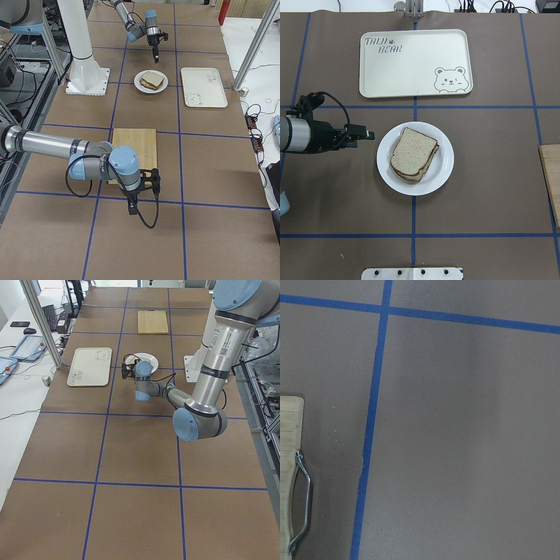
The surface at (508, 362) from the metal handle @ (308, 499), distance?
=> roughly 30.0 centimeters
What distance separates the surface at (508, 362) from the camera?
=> roughly 35.1 centimeters
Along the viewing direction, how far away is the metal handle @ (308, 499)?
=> roughly 31.2 centimeters
